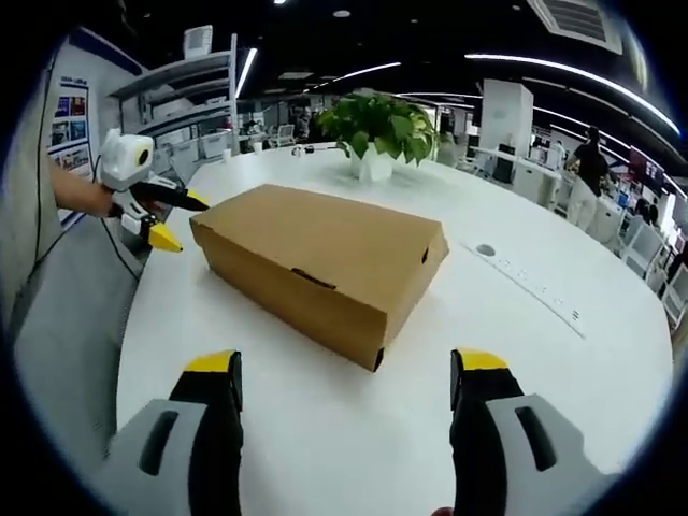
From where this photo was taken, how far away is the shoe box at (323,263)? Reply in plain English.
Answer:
Maybe 175 millimetres.
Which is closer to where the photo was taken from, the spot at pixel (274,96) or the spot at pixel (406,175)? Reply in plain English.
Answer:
The spot at pixel (406,175) is nearer the lens.
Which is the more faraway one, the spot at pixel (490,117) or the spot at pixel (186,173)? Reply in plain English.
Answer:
The spot at pixel (490,117) sits farther back.
